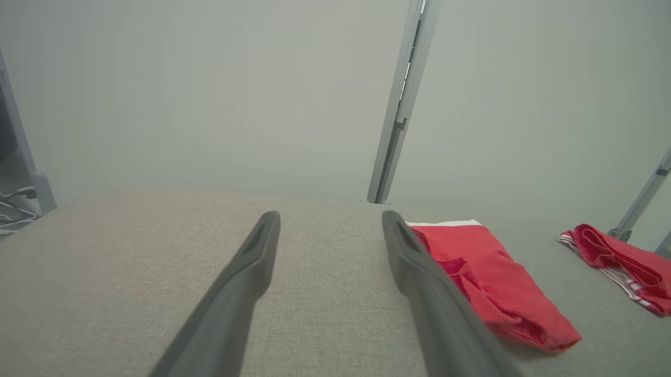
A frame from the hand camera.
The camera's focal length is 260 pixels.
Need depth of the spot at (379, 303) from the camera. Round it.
It's 10 in away.
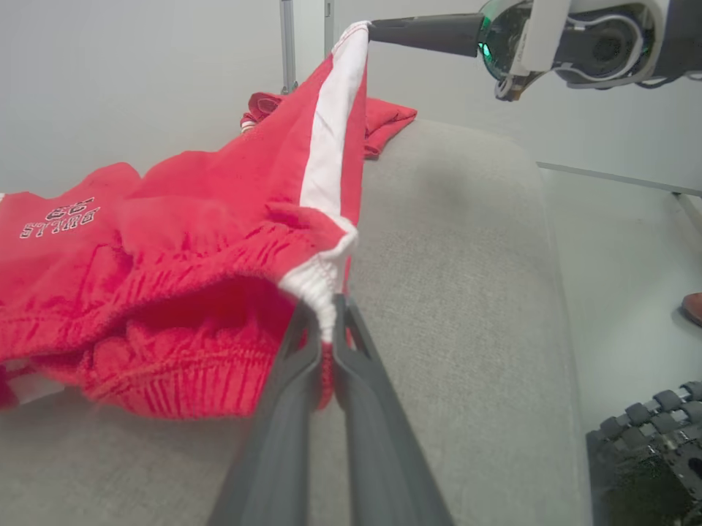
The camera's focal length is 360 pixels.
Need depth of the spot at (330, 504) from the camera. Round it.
It's 6 in away.
